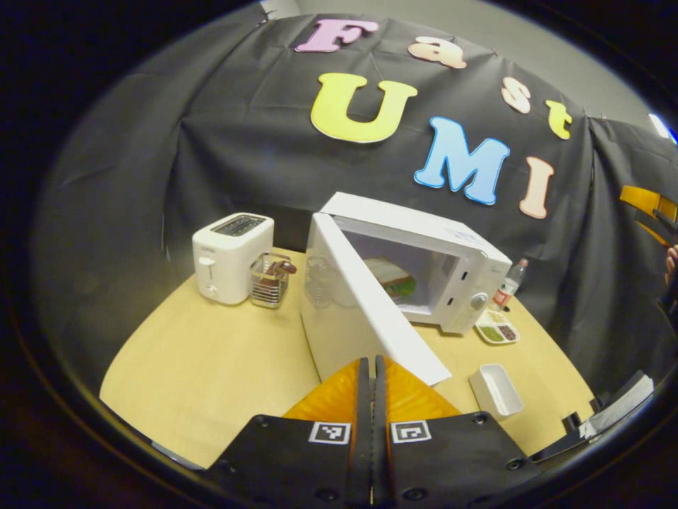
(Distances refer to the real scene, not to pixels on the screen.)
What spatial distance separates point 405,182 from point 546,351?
2.770ft

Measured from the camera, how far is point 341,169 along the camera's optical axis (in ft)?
2.289

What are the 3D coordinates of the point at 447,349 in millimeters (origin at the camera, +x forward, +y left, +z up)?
(462, -259, -266)

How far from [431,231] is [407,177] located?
1.178ft

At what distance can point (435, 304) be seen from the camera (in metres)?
0.534

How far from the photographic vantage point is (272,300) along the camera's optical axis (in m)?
0.524

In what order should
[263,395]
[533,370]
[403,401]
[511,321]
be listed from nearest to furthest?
[403,401], [263,395], [533,370], [511,321]

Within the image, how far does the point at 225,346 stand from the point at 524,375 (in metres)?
0.730

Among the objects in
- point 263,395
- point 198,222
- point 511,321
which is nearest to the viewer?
point 263,395

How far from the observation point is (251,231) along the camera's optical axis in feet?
1.705

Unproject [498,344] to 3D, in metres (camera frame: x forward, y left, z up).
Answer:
(0.479, -0.449, -0.296)

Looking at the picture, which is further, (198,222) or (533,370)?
(198,222)

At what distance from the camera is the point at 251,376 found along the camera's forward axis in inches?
13.19

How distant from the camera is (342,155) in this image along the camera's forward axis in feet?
2.225

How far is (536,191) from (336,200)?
2.891ft

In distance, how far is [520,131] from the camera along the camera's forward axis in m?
0.587

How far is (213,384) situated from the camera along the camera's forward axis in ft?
0.956

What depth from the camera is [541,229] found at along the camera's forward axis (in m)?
0.722

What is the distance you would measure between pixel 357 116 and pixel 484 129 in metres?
0.497

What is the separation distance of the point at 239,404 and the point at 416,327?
47.3cm

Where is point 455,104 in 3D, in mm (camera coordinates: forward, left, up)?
(590, -414, 654)

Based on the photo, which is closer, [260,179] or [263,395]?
[263,395]

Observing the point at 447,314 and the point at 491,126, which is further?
the point at 491,126
